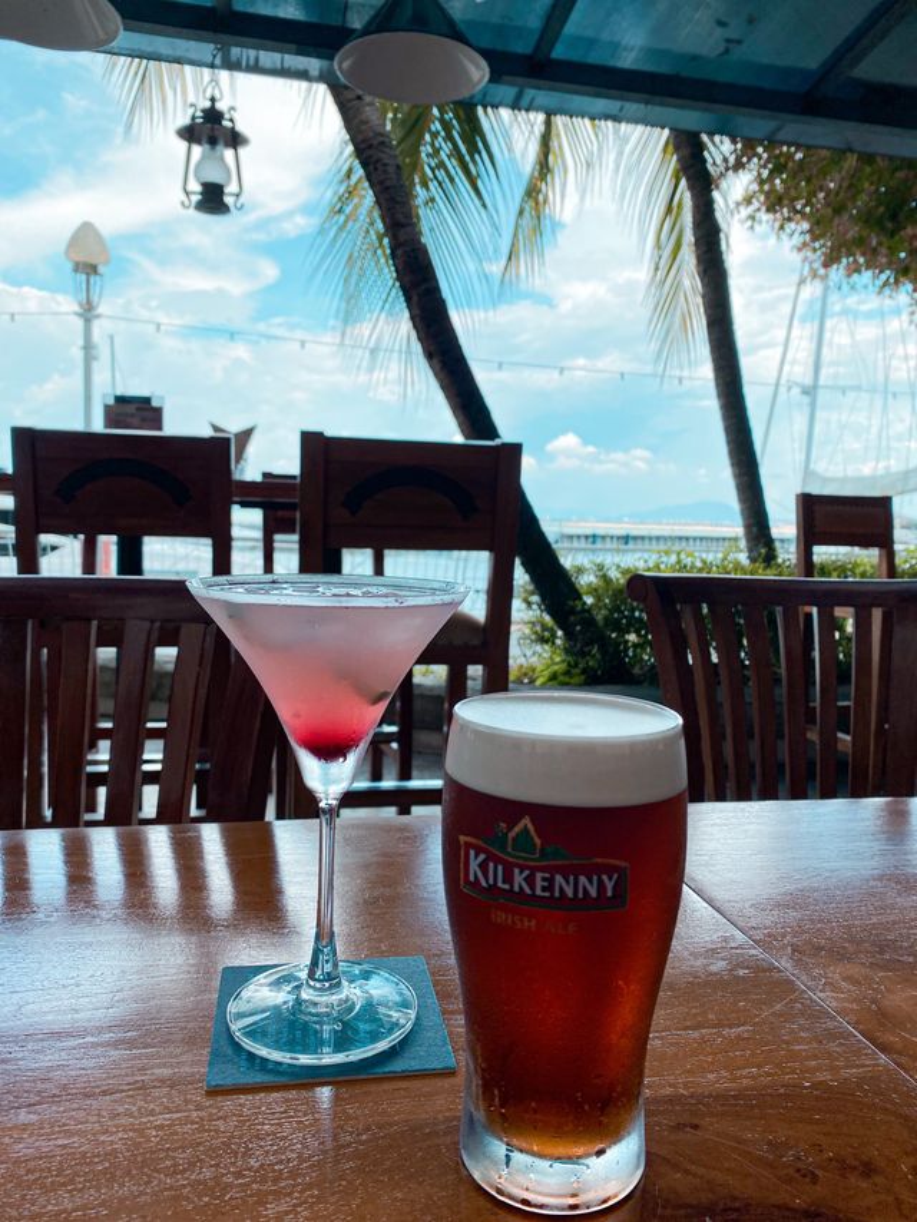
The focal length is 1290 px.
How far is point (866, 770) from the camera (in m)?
0.745
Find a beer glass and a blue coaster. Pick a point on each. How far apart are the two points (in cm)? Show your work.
Beer glass: pixel (559, 933), depth: about 44.5 cm
Blue coaster: pixel (383, 1065), depth: about 47.4 cm
Offset across the image: about 8.4 cm
Depth offset = 47.4 - 44.5 = 2.9 cm
Distance = sqrt(offset across the image^2 + depth offset^2) = sqrt(8.4^2 + 2.9^2) = 8.9 cm
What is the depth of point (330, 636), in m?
0.489
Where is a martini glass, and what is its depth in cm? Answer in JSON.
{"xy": [330, 737], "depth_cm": 50.6}
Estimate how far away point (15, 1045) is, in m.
0.475
